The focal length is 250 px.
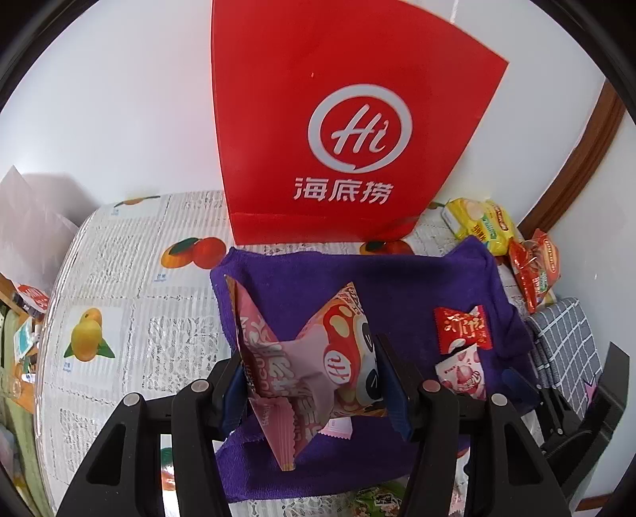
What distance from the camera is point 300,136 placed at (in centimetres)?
16.4

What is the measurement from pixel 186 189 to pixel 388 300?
319 mm

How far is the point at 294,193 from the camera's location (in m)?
0.219

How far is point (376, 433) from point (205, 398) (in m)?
0.175

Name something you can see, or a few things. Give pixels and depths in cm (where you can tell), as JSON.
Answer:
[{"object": "towel", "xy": [358, 278]}, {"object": "lychee packet", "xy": [463, 376], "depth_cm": 20.1}]

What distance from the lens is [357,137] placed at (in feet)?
0.550

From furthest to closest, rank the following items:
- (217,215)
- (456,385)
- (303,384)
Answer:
(217,215) → (456,385) → (303,384)

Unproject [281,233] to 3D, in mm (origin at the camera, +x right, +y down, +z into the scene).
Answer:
(-36, -48, 270)

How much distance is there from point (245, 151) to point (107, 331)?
0.232 meters

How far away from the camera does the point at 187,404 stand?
0.062 meters

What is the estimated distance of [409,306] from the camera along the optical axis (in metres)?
0.256

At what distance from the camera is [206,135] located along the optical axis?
0.824 ft

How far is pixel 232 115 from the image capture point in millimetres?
142

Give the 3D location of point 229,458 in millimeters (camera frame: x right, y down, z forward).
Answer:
(-58, 126, 127)

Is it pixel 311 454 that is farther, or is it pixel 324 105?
pixel 311 454

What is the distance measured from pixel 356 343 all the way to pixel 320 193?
0.164 metres

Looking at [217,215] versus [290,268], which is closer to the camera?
[290,268]

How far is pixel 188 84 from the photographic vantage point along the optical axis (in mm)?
185
